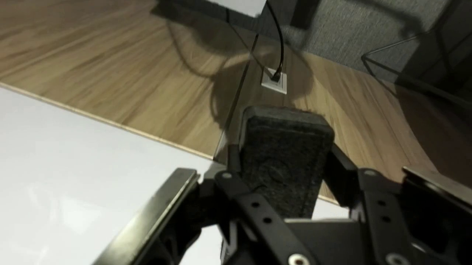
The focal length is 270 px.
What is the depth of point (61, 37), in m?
0.639
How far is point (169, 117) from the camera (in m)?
0.545
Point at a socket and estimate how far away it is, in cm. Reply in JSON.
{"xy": [274, 81], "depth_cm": 84.9}
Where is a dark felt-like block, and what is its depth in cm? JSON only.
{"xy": [285, 140], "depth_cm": 14.3}
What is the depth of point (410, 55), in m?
1.163
